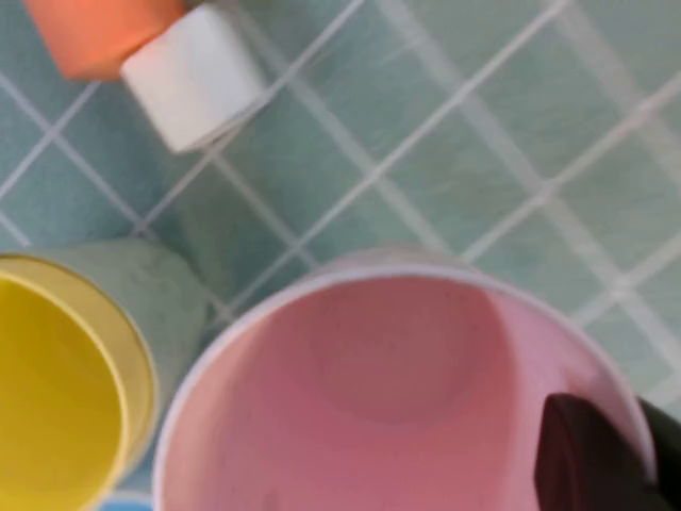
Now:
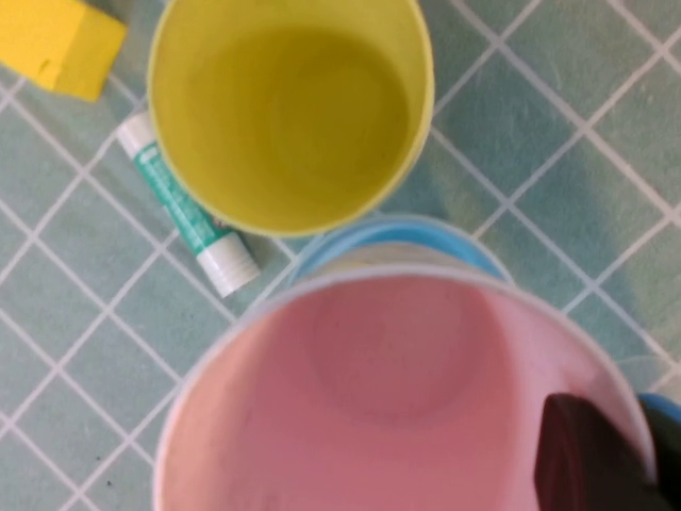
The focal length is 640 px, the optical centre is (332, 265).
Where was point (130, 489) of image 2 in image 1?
out of view
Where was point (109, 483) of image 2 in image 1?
out of view
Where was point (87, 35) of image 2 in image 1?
out of view
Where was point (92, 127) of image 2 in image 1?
out of view
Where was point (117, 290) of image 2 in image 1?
out of view
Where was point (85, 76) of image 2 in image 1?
out of view
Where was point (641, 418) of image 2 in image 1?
on the gripper
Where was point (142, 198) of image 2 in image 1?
out of view
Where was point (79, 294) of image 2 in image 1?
out of view
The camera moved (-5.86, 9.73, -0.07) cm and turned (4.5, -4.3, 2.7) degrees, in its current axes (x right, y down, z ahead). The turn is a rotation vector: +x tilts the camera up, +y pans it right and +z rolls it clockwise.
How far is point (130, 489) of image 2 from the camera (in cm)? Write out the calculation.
In image 1: out of view, so can't triangulate
Estimated depth ≈ 32.2 cm
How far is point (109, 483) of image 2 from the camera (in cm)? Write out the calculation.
In image 1: out of view, so can't triangulate
Estimated depth ≈ 32.4 cm
